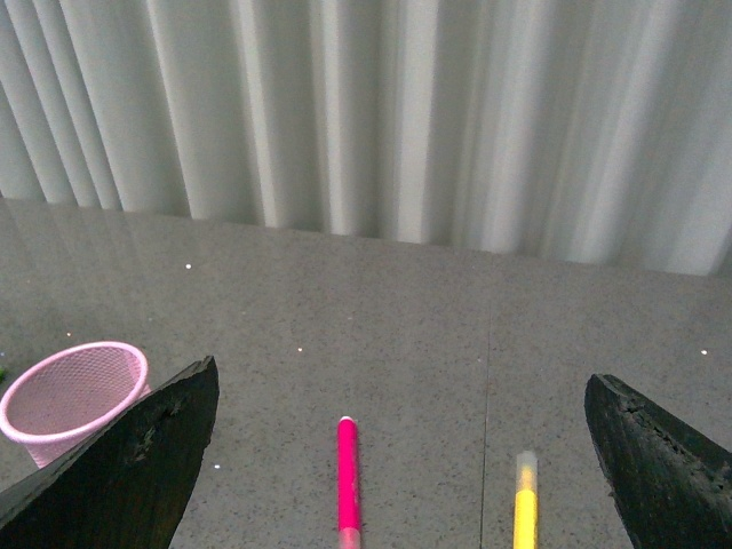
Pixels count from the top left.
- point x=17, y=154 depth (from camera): 798 millimetres
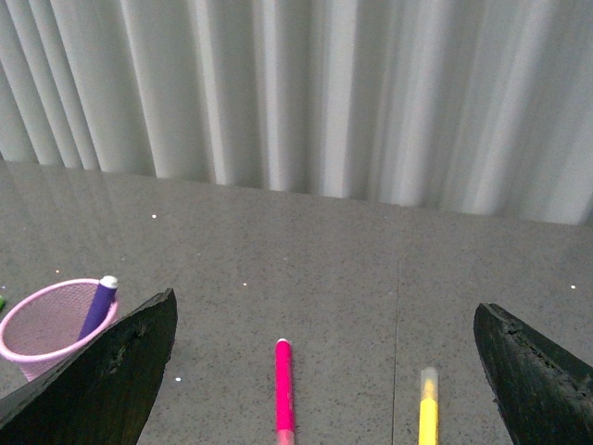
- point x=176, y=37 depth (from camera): 639 millimetres
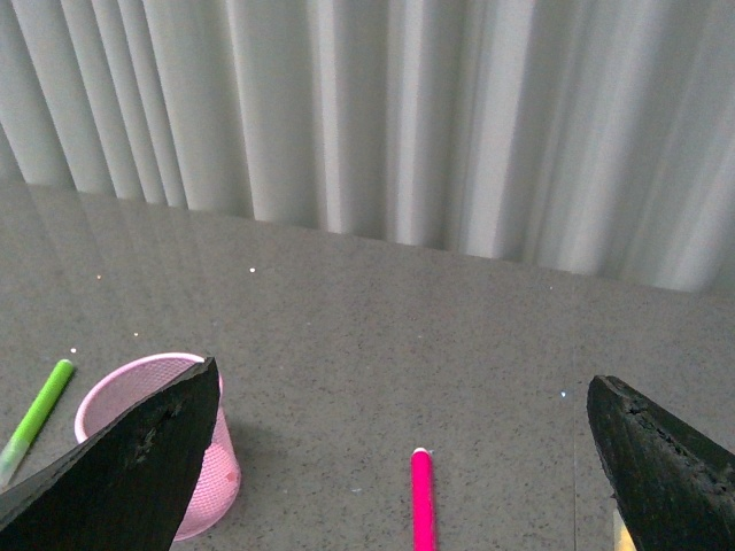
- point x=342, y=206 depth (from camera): 690 millimetres
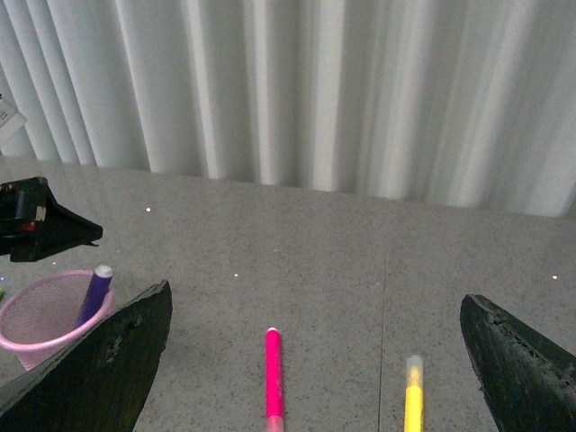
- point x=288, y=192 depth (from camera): 692 millimetres
